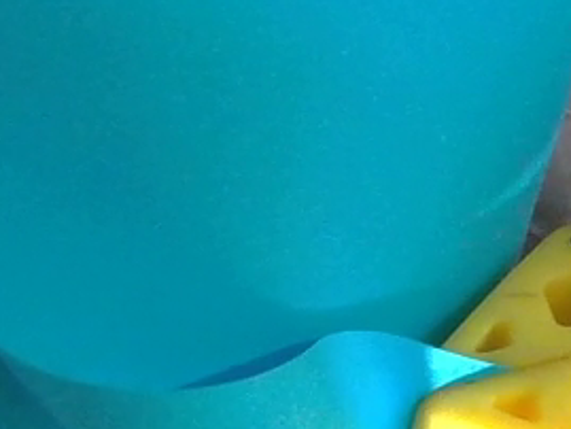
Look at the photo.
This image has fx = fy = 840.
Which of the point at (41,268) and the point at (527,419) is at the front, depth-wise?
the point at (41,268)
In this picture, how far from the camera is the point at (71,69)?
73 mm
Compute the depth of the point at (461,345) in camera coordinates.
116 mm
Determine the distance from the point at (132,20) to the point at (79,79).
7 mm
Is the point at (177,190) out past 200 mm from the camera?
no
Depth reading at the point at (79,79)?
74 mm
